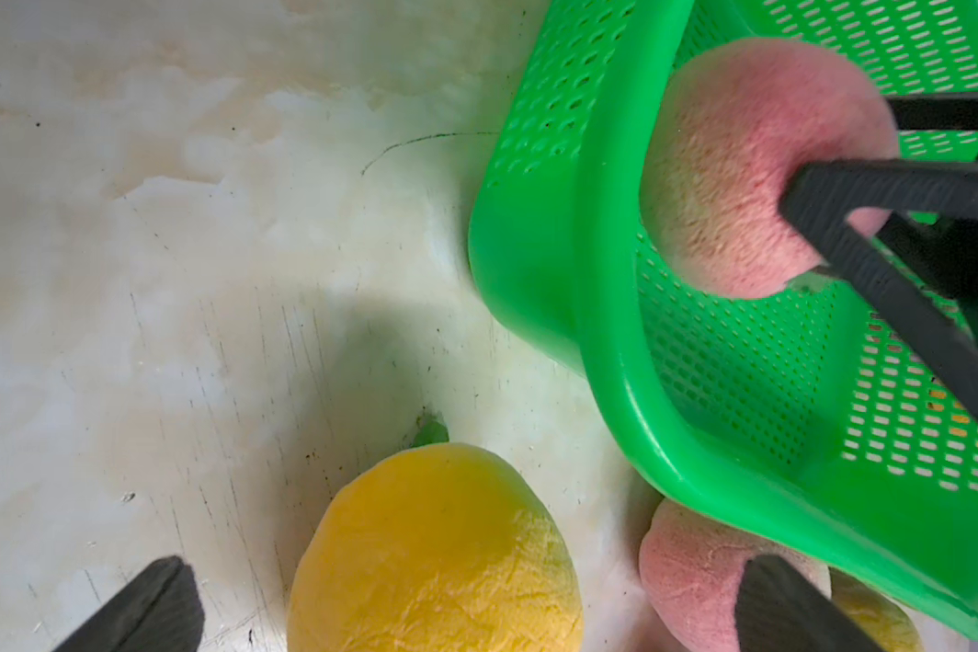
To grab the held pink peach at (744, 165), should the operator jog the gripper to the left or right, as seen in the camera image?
right
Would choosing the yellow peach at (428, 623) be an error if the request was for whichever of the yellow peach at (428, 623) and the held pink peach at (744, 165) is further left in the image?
no
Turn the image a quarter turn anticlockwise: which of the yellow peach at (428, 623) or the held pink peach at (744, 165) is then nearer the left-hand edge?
the held pink peach
